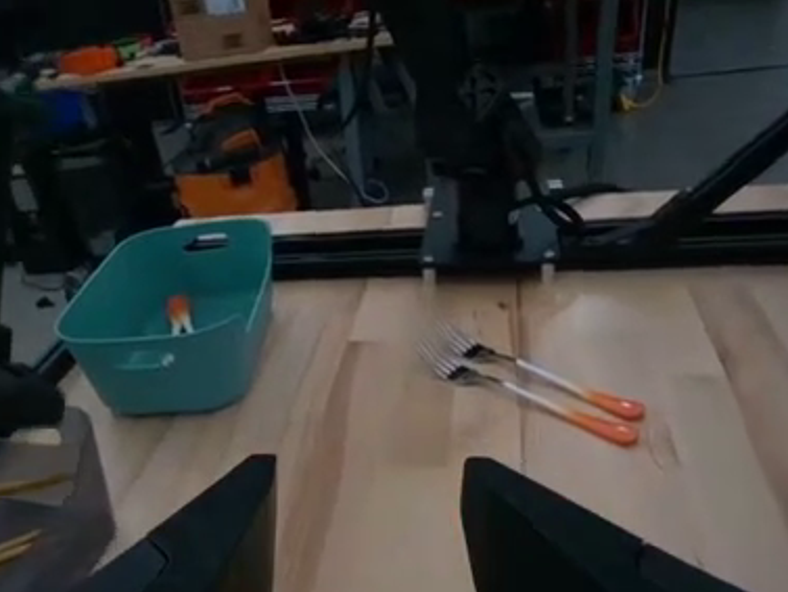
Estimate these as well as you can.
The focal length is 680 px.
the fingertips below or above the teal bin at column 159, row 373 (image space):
below
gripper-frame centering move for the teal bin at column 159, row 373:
5.0 inches to the left and 4.3 inches down
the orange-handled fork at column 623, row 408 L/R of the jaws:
right
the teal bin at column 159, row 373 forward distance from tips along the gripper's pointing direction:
14.3 inches
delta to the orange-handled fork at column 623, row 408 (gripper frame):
7.5 inches to the right, 4.6 inches down and 12.5 inches forward
